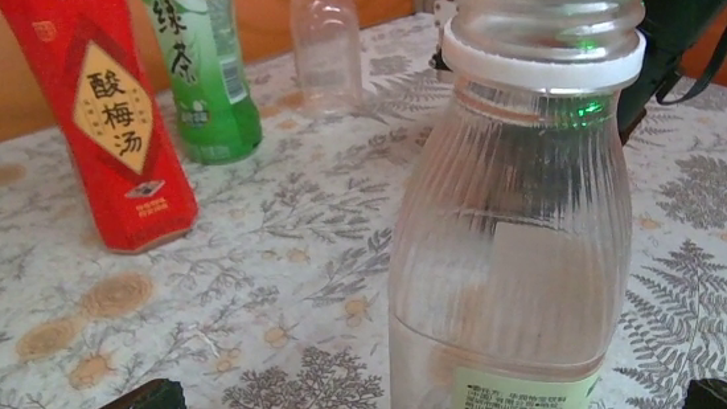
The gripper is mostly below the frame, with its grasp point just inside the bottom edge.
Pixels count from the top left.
Under 20 inches from my fingertips to the red bottle near (x=62, y=0)?
Yes
The small bottle near (x=324, y=17) right of the gripper?
No
Going 8 inches along the direction the fingers point: short of the small bottle near (x=324, y=17) still?
Yes
